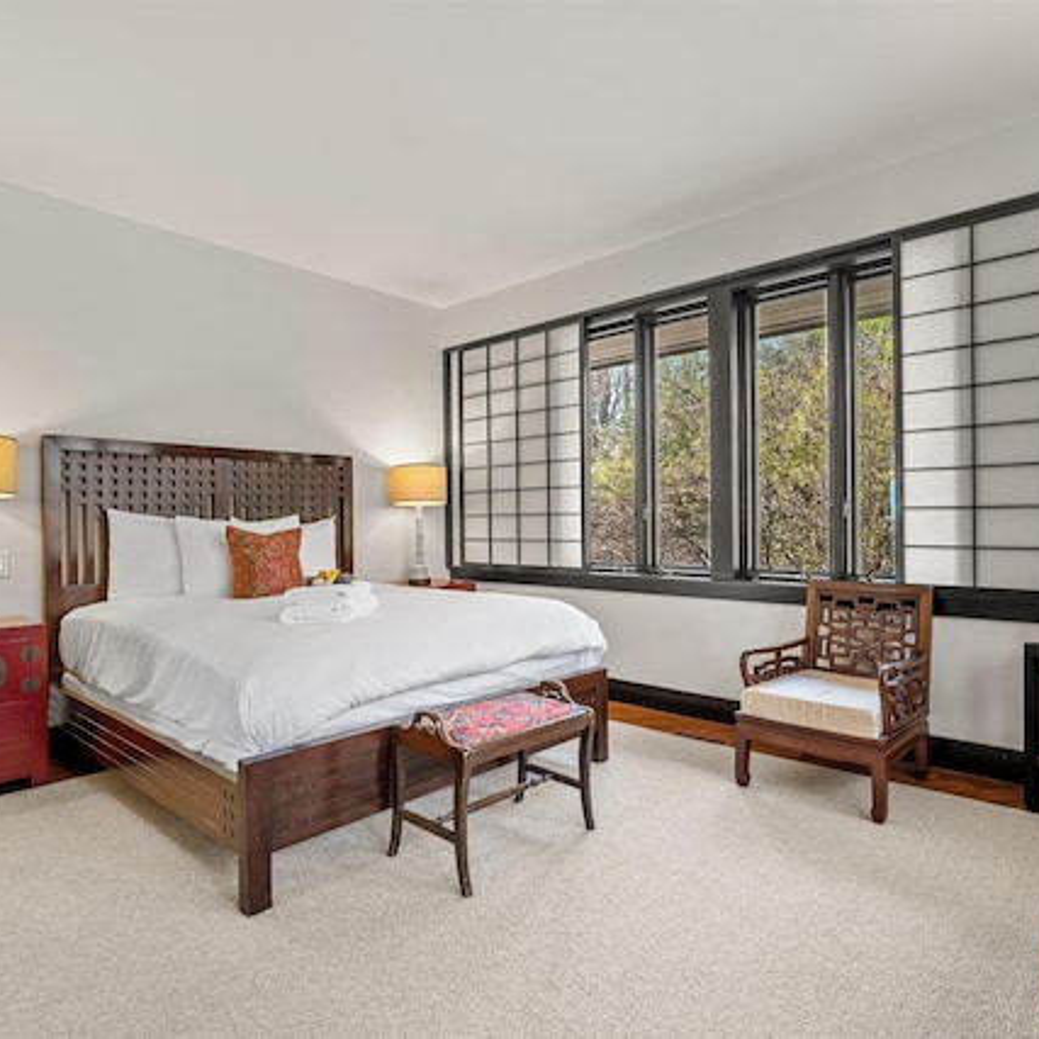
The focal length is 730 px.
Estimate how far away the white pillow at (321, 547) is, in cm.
439.1
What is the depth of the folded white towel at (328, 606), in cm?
285.7
